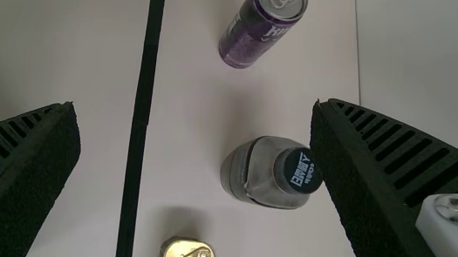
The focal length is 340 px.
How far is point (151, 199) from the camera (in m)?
0.40
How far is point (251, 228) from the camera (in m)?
0.42
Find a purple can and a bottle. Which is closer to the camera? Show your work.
Purple can: pixel (276, 3), depth ~ 33.7 cm
Bottle: pixel (272, 172), depth ~ 30.0 cm
Depths: 30.0 < 33.7
Closer to the camera: bottle
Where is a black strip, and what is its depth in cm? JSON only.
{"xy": [142, 108], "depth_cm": 42.8}
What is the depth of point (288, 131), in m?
0.47
